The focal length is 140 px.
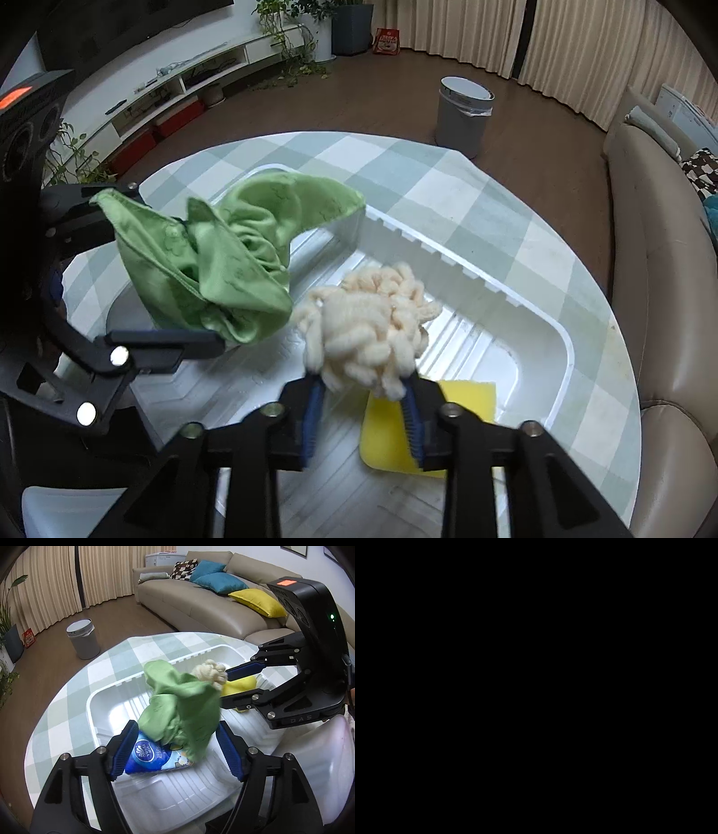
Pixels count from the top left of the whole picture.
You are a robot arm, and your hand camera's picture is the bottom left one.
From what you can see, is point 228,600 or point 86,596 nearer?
point 228,600

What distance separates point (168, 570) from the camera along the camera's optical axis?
1.365m

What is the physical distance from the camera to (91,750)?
0.478ft

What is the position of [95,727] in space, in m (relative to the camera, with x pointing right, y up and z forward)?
(-0.097, -0.048, 0.139)

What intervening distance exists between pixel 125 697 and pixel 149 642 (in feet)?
0.504

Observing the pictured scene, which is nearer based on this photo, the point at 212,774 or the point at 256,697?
the point at 256,697

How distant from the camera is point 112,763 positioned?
6.4 cm

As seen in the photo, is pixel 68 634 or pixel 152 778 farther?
pixel 68 634

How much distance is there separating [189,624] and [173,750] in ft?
3.084

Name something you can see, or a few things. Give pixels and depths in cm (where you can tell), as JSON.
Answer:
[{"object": "pale translucent container", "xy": [310, 768]}, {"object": "checked cloth", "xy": [73, 688], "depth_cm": 20.6}, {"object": "green cloth", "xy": [182, 710]}, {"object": "white tray", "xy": [104, 699], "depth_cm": 17.6}]

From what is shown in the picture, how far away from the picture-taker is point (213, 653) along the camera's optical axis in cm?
24.4

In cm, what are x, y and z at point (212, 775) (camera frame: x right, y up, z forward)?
(4.4, -10.6, 13.7)

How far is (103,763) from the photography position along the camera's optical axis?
6.3 cm

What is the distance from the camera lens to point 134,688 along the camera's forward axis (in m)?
0.195

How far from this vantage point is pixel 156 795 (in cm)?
11.9

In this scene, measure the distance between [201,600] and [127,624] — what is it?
0.834 metres

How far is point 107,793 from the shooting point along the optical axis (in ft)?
0.137

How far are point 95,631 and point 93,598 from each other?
120.9cm
